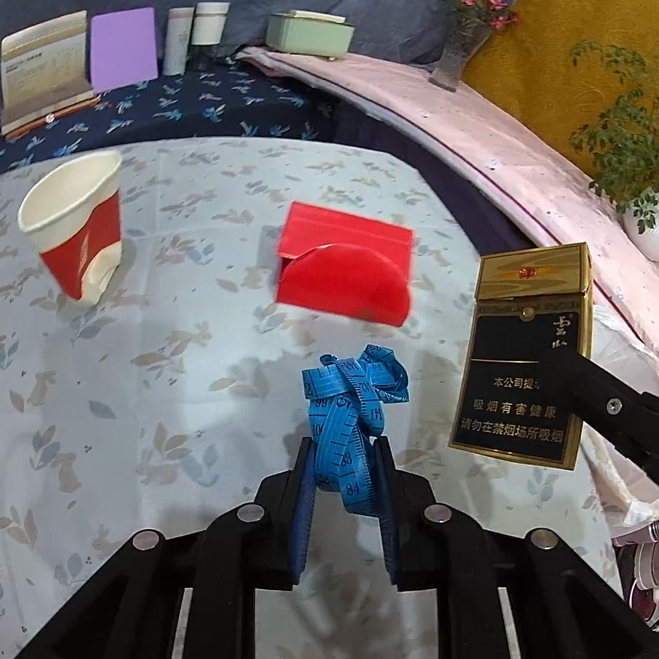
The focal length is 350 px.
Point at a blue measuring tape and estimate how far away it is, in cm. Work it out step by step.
Location: (347, 392)
Endpoints: (354, 359), (360, 514)
Span in the image = √((360 − 354)² + (514 − 359)²) = 155 px
Real span ≈ 5.1 cm
Distance = focal length × real span ÷ span in the image = 350 × 5.1 ÷ 155 = 11.5 cm
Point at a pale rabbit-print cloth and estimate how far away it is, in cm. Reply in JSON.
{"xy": [50, 428], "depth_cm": 14.3}
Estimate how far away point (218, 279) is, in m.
0.229
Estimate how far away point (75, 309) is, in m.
0.185
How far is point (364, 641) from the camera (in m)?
0.132
